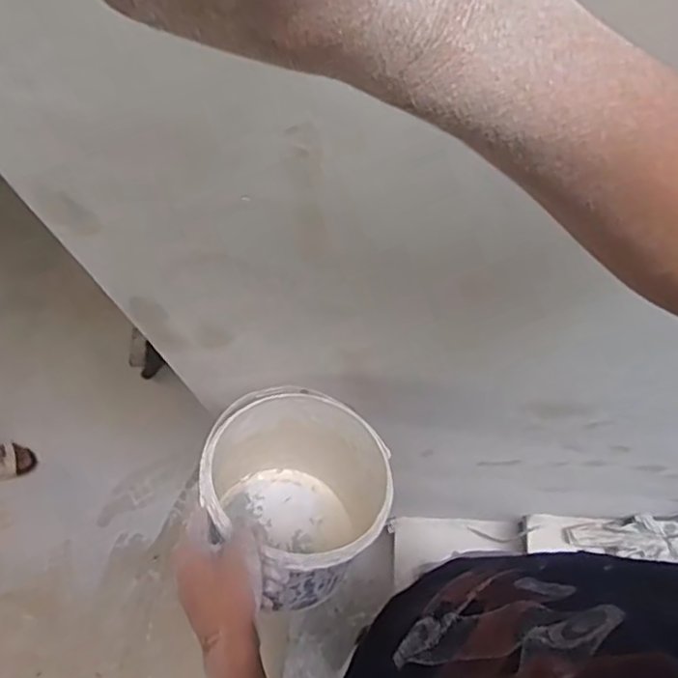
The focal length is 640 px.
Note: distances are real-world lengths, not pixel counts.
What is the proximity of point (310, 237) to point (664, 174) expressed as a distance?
27.1 cm

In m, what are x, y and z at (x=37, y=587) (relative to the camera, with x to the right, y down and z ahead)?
(-0.893, 0.736, 1.891)

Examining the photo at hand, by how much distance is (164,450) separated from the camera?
200.3 cm

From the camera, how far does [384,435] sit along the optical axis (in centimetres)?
96.8

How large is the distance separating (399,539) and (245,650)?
106.4 cm

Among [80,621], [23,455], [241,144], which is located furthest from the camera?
[23,455]

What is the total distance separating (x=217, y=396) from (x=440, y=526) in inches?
35.89

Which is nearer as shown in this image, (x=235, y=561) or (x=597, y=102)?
(x=597, y=102)

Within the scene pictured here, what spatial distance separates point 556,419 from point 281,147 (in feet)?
1.824

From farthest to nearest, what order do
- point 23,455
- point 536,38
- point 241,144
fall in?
point 23,455 > point 241,144 > point 536,38

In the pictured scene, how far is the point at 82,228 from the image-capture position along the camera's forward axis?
0.463 metres

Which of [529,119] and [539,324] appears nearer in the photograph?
[529,119]

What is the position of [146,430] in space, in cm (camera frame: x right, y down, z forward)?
(-60.8, 28.8, 201.6)

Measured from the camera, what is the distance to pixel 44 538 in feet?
6.353

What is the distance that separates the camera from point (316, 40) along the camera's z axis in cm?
16.7

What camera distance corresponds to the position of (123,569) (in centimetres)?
189.8

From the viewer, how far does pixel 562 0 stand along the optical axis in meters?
0.198

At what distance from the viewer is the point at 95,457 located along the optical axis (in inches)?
78.93

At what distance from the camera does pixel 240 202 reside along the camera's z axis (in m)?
0.425

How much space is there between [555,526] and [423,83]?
133.8 cm

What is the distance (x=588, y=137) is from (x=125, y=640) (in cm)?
199.3

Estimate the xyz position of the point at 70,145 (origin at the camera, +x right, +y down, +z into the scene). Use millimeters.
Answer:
(-158, -113, 374)

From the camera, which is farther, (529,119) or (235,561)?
(235,561)
